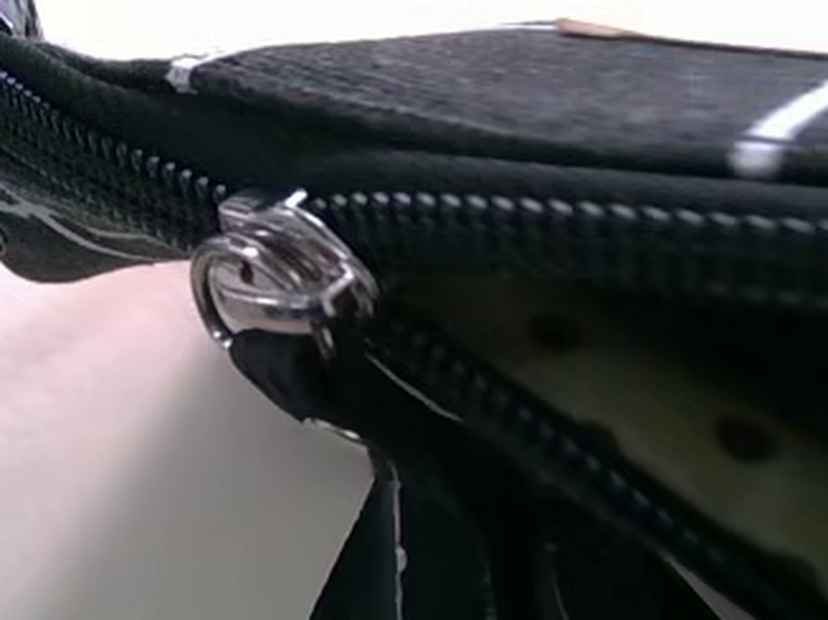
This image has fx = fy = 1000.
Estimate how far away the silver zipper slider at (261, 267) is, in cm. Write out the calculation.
Physical span ≈ 1.2 cm
Edge pixels: (219, 214), (333, 356)
Span in the image = √((333 - 219)² + (356 - 214)²) = 182 px
Depth = focal length × physical span / span in the image = 1000 × 1.2 / 182 = 6.6 cm
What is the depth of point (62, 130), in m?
0.080
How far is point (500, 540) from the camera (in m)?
0.068
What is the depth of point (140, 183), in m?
0.074
